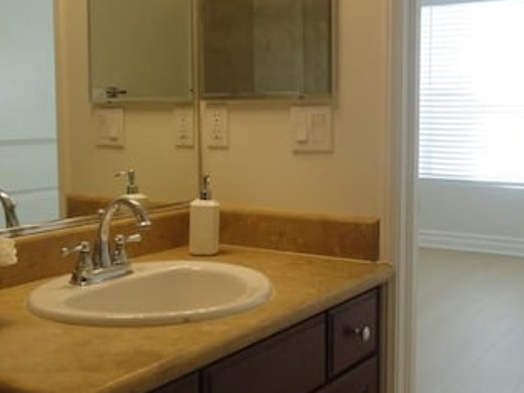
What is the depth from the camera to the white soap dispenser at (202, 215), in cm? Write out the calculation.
Edge pixels: (204, 174), (204, 256)
Real size across the view: about 20.6 cm
Size in the image = 256 - 174 = 82 px
Focal length: about 730 px
Distance from the camera = focal length * real size / size in the image = 730 * 20.6 / 82 = 183.4 cm
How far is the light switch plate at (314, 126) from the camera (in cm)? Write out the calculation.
Edge pixels: (311, 106), (311, 153)
Real size across the view: about 11.7 cm
Size in the image = 153 - 106 = 47 px
Distance from the camera = focal length * real size / size in the image = 730 * 11.7 / 47 = 181.7 cm
